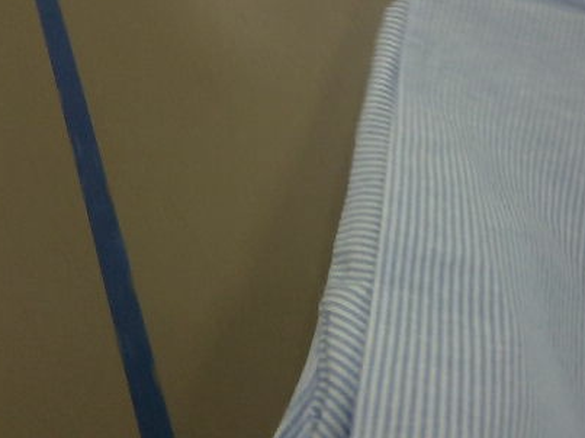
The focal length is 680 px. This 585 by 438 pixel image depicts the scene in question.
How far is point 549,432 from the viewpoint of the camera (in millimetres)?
184

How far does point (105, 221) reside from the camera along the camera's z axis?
9.51 inches

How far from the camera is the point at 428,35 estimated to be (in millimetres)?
273

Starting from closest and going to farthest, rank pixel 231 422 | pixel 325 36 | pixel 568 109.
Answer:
pixel 231 422 → pixel 568 109 → pixel 325 36

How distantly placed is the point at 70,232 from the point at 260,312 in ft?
0.24

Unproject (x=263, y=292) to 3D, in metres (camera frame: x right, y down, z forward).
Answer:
(-0.010, 0.025, 0.230)

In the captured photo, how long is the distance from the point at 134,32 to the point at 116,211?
3.33 inches

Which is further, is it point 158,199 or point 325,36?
point 325,36

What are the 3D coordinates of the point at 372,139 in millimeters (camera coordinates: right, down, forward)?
(30, -29, 248)

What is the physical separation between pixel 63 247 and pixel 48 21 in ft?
0.36

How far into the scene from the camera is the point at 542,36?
27.3 cm

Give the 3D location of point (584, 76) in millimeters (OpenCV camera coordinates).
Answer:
(116, -57, 264)

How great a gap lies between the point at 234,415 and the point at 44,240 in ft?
0.30

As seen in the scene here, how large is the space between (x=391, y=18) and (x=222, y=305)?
0.14 meters

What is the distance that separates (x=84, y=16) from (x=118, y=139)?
0.07 metres

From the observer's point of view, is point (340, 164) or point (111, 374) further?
point (340, 164)

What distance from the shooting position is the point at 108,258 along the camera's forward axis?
0.771 ft

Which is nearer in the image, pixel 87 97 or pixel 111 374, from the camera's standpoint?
pixel 111 374

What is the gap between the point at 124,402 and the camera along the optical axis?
0.21m

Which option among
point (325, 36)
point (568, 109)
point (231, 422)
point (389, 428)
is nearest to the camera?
point (389, 428)

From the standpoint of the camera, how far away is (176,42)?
27.8 cm

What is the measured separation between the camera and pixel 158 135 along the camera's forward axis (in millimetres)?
258

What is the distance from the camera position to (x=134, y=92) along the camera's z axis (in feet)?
0.88
